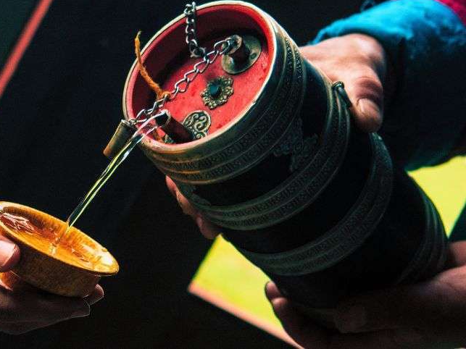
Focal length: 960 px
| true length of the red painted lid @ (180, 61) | 13.6 cm |
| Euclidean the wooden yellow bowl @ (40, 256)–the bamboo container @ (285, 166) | 20.1 cm |
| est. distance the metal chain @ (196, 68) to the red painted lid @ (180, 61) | 3.4 cm |
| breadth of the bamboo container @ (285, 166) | 14.1 cm |
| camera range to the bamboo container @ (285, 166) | 74.1 cm |
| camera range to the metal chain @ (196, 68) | 78.1 cm |
